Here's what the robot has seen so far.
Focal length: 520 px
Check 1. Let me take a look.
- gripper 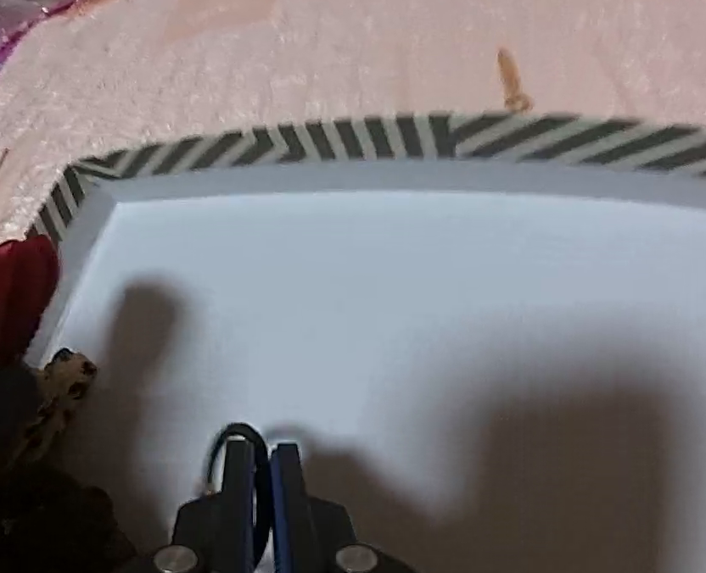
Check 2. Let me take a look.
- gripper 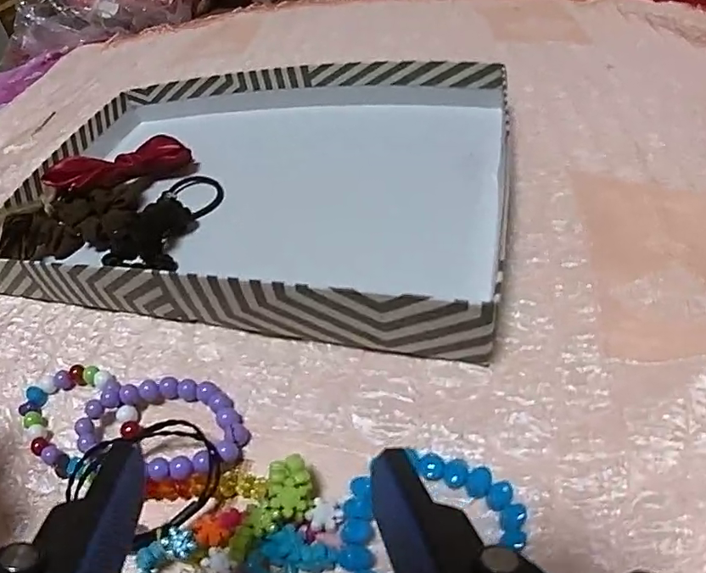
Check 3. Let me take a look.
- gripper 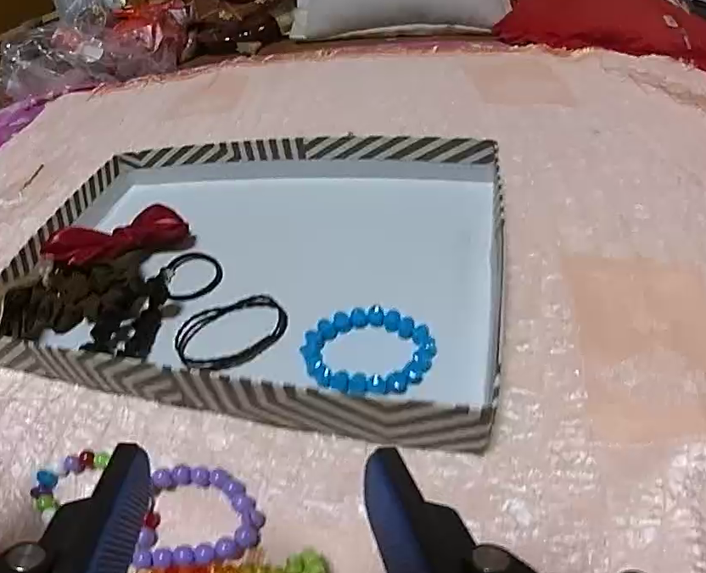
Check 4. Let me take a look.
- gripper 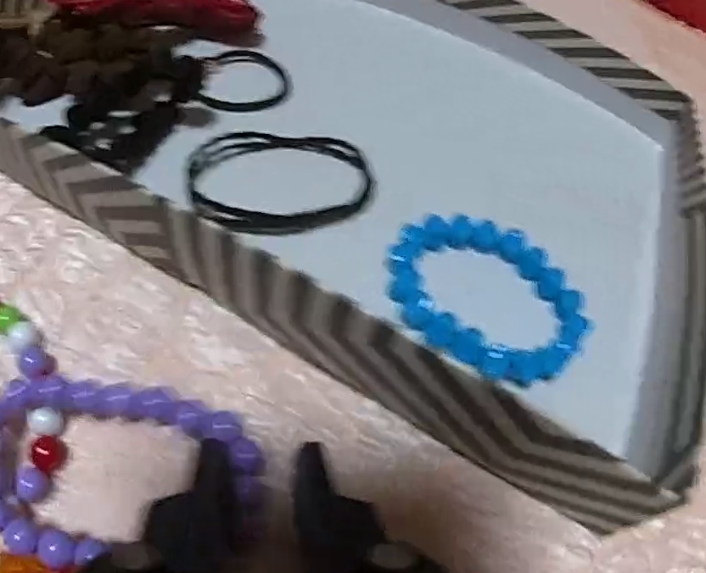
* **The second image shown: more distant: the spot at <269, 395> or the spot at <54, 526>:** the spot at <269, 395>
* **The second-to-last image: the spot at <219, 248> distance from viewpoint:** 35.2 centimetres
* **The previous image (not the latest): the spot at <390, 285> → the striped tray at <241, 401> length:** 11.7 centimetres
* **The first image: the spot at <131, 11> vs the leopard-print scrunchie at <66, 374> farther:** the spot at <131, 11>
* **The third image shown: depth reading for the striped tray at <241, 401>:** 23.0 centimetres
